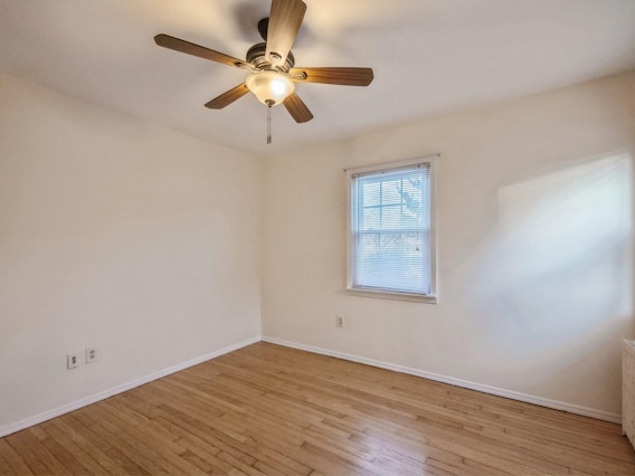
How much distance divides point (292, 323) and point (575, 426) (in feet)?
9.02

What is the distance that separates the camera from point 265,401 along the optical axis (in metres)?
2.50

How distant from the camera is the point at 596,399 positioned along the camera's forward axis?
7.23 feet

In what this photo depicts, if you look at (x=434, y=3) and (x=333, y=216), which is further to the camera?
(x=333, y=216)

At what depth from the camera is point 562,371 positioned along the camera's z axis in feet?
7.59

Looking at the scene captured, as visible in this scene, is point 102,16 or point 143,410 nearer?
point 102,16

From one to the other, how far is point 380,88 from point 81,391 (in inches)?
133

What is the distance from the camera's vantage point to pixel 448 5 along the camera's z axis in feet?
5.01

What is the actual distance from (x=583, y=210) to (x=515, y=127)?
0.82m

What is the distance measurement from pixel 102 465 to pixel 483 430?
241cm

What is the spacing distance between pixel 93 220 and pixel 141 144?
84 centimetres

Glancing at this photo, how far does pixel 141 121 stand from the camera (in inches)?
115

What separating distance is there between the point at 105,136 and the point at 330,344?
9.92 ft

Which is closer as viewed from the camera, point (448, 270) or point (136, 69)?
point (136, 69)

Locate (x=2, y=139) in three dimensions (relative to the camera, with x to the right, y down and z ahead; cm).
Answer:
(-218, -68, 214)

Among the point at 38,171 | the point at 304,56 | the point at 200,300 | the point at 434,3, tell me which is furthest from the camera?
the point at 200,300

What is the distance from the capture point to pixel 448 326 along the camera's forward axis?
9.20 feet

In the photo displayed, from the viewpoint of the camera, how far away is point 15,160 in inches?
86.2

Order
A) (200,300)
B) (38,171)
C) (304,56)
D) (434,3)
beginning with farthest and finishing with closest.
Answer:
(200,300)
(38,171)
(304,56)
(434,3)

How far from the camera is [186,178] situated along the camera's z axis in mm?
3276

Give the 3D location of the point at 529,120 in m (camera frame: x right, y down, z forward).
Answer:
(1.72, -0.96, 2.46)

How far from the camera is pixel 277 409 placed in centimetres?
238

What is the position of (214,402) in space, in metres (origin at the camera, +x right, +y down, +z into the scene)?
(-0.84, 1.34, 2.50)
